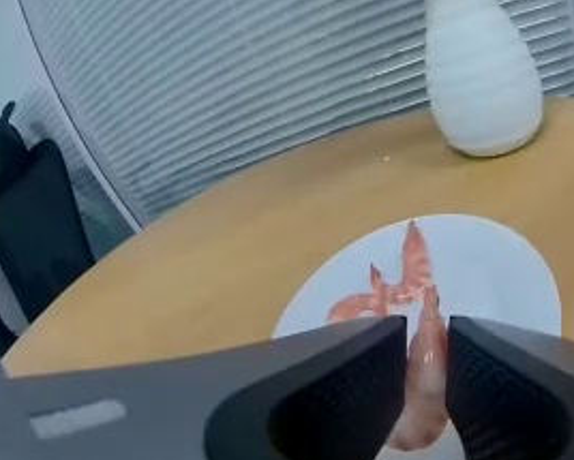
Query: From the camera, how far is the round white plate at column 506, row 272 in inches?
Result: Its depth is about 5.3 inches.
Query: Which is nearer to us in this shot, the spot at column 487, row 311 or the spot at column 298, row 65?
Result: That would be the spot at column 487, row 311.
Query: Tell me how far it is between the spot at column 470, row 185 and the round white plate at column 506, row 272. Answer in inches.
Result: Roughly 4.1 inches.
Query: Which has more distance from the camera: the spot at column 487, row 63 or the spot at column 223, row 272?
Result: The spot at column 223, row 272 is deeper.
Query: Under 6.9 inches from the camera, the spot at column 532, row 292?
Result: yes
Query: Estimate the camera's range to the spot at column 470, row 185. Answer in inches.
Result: The camera is 8.5 inches from the spot at column 470, row 185.
